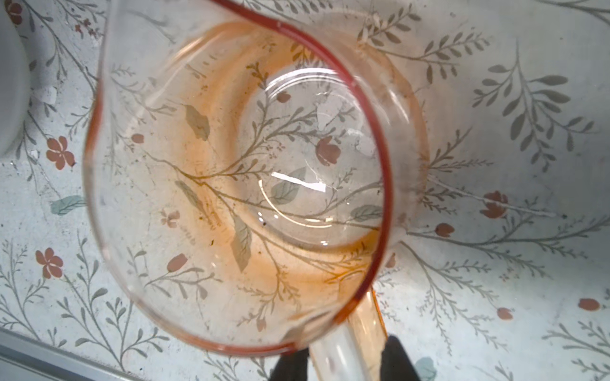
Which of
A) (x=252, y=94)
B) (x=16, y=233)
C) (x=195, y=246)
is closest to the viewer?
(x=252, y=94)

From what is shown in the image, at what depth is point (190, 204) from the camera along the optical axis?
0.181 m

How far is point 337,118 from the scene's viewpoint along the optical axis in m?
0.152

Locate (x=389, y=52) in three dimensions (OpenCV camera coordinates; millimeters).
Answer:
(39, -59, 140)

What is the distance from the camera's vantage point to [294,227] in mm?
166

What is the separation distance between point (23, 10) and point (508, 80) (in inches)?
9.90

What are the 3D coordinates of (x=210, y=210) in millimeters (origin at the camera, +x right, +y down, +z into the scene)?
(-48, 9, 178)

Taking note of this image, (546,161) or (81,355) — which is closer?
(546,161)

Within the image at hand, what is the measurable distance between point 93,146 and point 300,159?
4.54 inches

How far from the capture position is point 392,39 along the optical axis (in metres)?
0.138

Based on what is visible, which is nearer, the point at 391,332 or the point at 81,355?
the point at 391,332

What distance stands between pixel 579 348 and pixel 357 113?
0.481ft

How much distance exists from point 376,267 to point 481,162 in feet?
0.221

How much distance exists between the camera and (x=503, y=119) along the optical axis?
5.14 inches

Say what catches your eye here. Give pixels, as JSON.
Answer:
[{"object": "orange glass carafe", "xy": [242, 160]}]

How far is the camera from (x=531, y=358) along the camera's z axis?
14.5 centimetres

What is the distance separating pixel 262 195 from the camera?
6.64 inches

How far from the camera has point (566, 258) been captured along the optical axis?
13.3 cm
